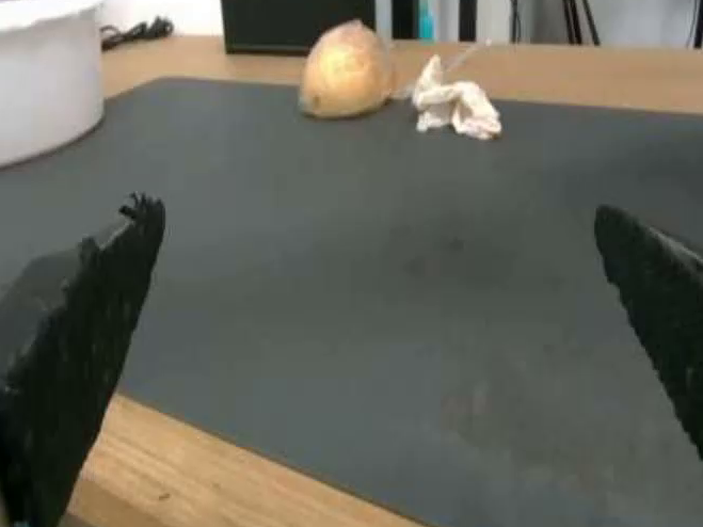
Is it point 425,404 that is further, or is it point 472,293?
point 472,293

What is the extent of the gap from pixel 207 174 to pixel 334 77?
140mm

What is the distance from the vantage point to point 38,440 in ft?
0.249

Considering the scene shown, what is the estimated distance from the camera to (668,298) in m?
0.099

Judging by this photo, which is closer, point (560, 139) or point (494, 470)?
point (494, 470)

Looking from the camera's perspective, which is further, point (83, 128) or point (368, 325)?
point (83, 128)

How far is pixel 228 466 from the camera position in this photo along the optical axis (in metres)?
0.202

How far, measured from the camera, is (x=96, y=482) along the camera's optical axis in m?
0.202

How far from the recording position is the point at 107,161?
1.467 ft

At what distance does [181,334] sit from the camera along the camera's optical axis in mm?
263

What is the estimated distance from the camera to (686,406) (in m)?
0.096

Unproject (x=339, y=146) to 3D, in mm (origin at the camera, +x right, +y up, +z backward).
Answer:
(-10, 75, -439)

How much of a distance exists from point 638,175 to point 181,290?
1.016ft

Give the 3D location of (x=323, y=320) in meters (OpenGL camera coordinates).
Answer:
(-0.014, -0.021, -0.264)

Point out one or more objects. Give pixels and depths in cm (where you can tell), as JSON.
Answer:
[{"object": "clear bag", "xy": [346, 69]}, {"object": "white tissue", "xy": [454, 107], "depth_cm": 45.2}]

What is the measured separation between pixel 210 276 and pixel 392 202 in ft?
0.420

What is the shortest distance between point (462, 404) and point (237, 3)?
2.138 feet

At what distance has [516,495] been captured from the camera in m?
0.186
